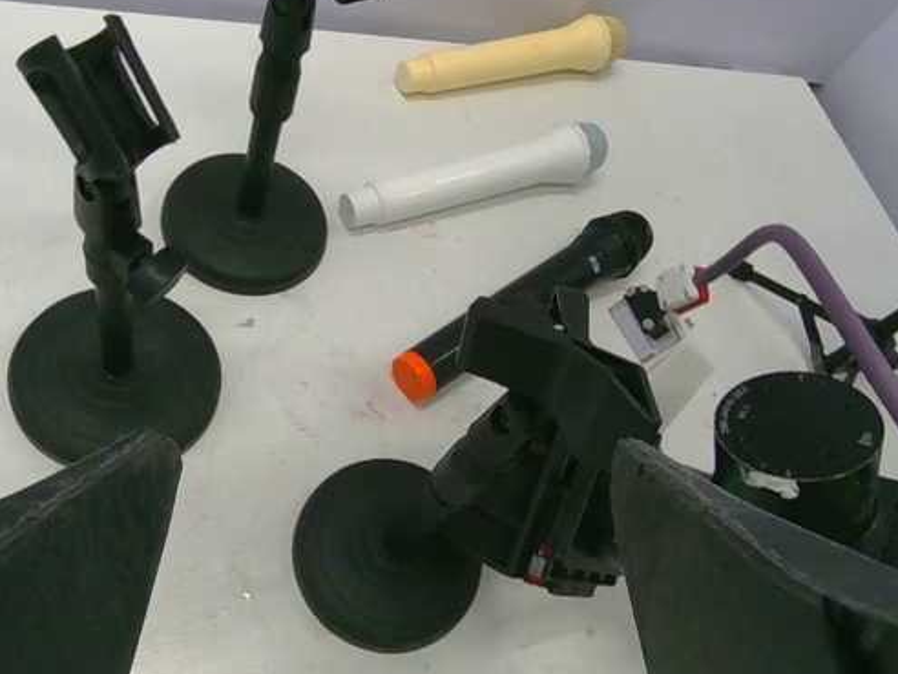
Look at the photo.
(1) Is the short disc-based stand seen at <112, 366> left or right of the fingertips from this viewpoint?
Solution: left
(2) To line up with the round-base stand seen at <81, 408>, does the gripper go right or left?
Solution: left
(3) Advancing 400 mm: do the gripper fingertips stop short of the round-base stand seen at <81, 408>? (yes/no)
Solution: no
